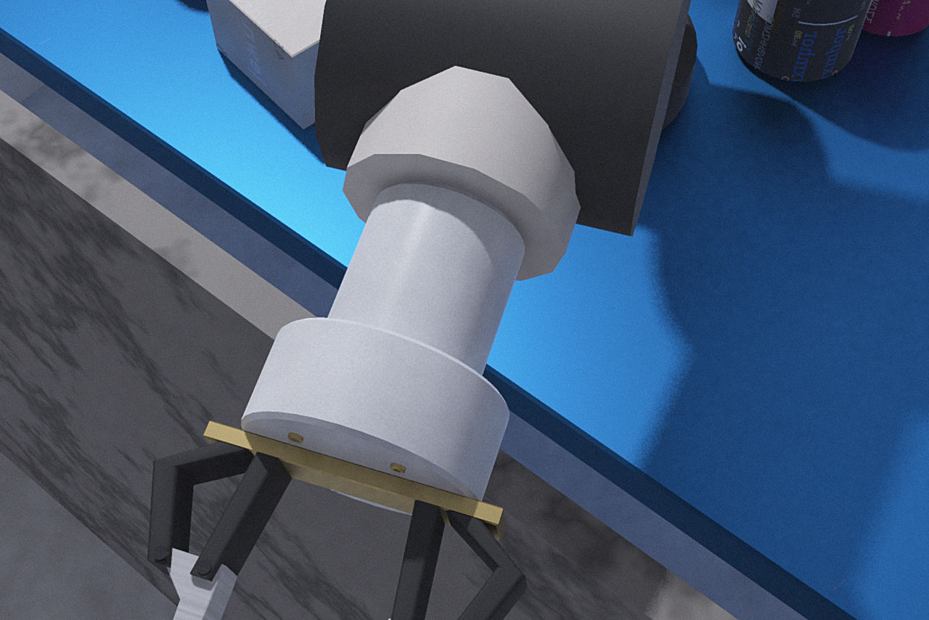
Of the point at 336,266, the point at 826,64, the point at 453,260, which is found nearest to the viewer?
the point at 453,260

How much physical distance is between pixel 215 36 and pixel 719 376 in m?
0.380

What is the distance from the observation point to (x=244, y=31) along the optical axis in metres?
0.740

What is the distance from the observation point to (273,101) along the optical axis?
0.768 m

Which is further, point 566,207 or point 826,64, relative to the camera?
point 826,64

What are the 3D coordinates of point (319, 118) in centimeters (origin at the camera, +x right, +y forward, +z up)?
(-5.1, 43.9, 6.8)

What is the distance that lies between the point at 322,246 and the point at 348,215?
2.6cm

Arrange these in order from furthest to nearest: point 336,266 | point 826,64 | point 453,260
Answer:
point 826,64 → point 336,266 → point 453,260

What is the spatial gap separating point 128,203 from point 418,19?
0.212m

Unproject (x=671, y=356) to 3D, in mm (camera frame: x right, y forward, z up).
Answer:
(112, 667, -25)

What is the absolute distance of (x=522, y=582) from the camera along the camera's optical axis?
1.234 ft

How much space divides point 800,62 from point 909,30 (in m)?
0.090

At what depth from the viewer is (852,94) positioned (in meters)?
0.774

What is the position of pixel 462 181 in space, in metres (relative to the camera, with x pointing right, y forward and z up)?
(-0.001, 0.409, 0.043)

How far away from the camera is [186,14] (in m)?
0.812

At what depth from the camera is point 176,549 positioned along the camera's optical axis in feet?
1.267

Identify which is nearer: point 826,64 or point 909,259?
point 909,259

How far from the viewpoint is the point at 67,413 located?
37.57 inches

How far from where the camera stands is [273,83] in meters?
0.750

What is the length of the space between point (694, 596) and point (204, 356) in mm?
274

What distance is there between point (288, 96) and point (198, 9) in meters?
0.121

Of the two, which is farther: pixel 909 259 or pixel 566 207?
pixel 909 259

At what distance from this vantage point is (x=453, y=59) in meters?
0.415
